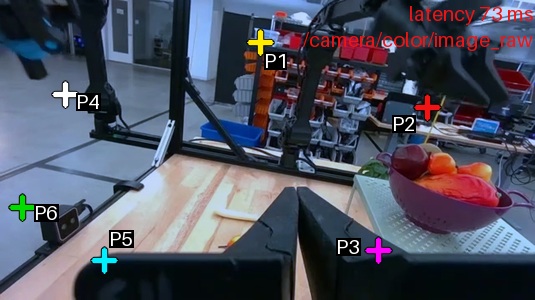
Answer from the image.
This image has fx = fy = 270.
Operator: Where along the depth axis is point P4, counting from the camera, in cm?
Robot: 406.3cm
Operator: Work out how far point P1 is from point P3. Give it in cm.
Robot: 278.5cm
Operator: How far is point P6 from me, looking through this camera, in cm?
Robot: 168.1cm
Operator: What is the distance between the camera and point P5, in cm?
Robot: 3.5cm
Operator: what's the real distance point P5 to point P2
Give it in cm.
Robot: 329.0cm
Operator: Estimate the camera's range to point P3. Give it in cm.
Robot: 5.8cm
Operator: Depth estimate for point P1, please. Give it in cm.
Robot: 261.9cm
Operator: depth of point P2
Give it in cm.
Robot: 281.5cm
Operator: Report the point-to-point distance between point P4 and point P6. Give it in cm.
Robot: 308.5cm
